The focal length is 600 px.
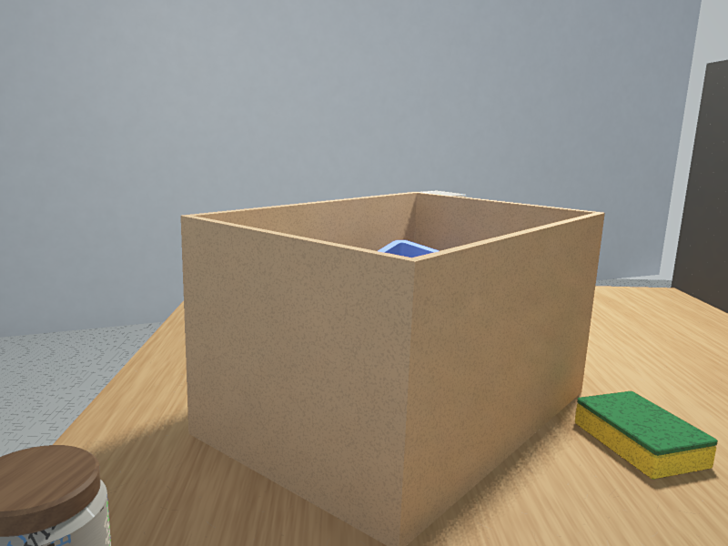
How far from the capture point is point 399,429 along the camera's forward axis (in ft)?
1.386

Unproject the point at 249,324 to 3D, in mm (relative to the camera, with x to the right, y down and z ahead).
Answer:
(-97, 44, 510)

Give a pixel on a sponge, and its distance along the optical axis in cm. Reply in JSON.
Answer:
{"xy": [645, 434], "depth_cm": 56.8}

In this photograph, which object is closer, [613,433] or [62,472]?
[62,472]

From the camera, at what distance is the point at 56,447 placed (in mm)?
366

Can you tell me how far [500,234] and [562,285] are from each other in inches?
6.23

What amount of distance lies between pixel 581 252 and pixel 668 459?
21.8 cm

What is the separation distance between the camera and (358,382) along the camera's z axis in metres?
0.440

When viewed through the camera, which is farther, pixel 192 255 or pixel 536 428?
pixel 536 428

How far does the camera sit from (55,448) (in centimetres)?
36.4

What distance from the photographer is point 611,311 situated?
1.073 metres

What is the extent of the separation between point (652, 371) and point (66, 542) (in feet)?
2.393

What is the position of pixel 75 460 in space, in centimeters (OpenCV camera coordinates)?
(-16.9, 11.0, 35.2)

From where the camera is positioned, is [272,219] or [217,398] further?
[272,219]

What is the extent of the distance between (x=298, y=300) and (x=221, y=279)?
9.5 cm

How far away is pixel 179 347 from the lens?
83.0 centimetres

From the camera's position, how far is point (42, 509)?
0.310 meters

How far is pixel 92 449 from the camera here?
1.856ft
